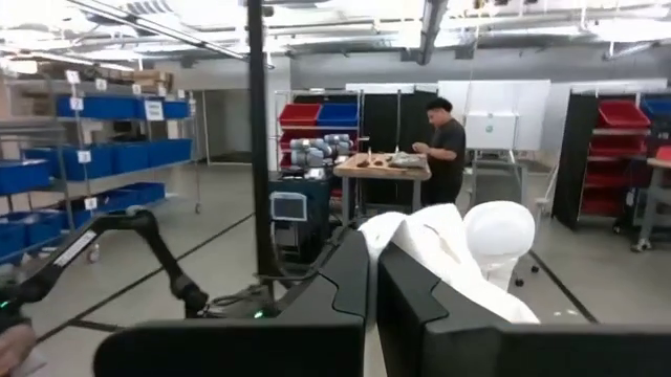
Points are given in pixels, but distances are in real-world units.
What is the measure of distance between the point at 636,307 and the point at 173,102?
16.366 ft

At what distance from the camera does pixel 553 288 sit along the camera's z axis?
2.904 m

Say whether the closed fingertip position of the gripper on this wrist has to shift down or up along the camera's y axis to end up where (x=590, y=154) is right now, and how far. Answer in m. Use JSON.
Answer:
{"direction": "up", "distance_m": 0.431}

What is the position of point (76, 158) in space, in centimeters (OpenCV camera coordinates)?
(-245.5, -30.0, 318.6)

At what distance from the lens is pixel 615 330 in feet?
0.117

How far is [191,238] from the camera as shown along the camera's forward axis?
368.7 centimetres

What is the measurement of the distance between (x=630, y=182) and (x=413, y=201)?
297.6 centimetres

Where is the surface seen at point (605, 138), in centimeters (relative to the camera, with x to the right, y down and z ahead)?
(305.2, -58.6, 381.8)

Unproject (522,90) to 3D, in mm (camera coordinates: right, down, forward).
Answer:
(2419, -1295, 4385)

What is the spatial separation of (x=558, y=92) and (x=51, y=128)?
5678 millimetres

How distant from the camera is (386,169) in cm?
265.8

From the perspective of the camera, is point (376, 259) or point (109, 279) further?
point (109, 279)

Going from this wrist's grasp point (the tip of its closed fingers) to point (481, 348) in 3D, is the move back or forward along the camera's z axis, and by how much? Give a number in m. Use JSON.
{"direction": "back", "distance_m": 0.068}

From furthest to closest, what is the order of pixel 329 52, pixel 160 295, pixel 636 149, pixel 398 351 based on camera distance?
pixel 329 52
pixel 636 149
pixel 160 295
pixel 398 351

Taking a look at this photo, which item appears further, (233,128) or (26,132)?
(233,128)

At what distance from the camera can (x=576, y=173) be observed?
4050 millimetres

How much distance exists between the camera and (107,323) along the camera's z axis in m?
2.357

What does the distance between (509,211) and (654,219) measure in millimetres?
2916

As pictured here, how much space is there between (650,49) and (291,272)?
5461 millimetres

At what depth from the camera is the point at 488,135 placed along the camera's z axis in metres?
4.420

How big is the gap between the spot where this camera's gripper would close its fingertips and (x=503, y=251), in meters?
1.977

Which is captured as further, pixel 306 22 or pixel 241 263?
pixel 306 22

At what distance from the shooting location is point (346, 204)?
2.840 metres

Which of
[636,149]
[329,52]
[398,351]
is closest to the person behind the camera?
[398,351]

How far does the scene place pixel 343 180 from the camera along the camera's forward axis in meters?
2.799

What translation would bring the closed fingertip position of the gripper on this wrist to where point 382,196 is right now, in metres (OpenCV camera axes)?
(0.407, 0.035, 2.978)

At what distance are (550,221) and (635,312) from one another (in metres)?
2.174
